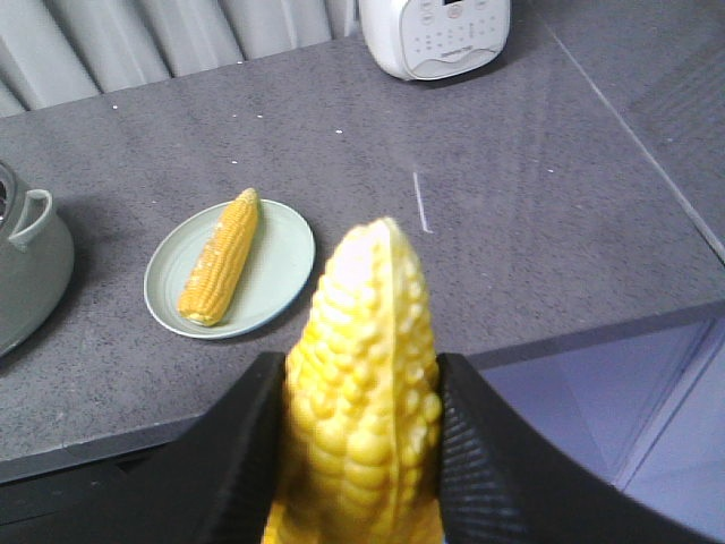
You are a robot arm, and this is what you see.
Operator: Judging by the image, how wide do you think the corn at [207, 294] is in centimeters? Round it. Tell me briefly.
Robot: The width of the corn at [207, 294] is 5 cm.
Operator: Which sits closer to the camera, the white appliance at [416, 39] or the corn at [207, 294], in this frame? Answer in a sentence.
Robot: In the comparison between the white appliance at [416, 39] and the corn at [207, 294], the closer to the camera is the corn.
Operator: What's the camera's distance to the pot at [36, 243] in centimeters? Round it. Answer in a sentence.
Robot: From the viewpoint of this photo, the pot at [36, 243] is 60 cm away.
